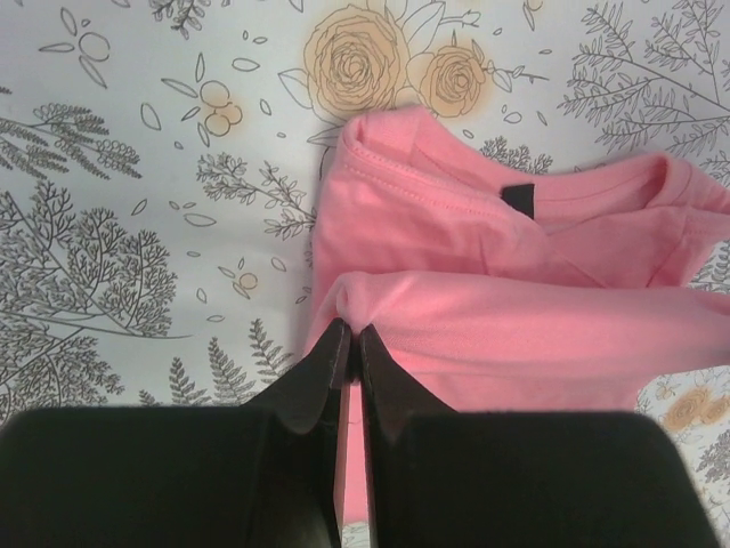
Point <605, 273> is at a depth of 235 mm.
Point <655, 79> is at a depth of 205 mm.
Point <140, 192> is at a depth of 157 mm.
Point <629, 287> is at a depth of 243 mm.
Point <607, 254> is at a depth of 231 mm.
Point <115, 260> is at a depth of 164 mm.
